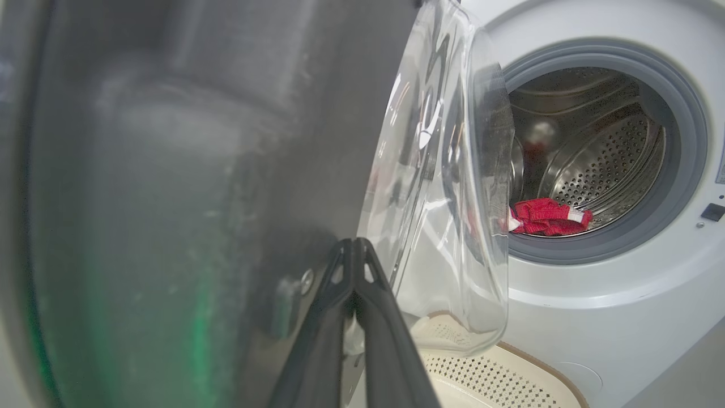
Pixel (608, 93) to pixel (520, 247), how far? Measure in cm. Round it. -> 43 centimeters.
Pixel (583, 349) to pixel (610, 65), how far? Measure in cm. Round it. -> 47 centimeters.
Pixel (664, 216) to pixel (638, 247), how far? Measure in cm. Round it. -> 6 centimeters.
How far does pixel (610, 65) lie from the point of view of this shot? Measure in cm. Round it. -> 34 centimeters.
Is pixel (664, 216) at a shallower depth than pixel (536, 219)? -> Yes.
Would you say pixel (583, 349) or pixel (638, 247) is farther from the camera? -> Pixel (583, 349).
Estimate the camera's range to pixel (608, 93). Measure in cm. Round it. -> 58 centimeters.
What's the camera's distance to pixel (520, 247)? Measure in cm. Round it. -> 49 centimeters.
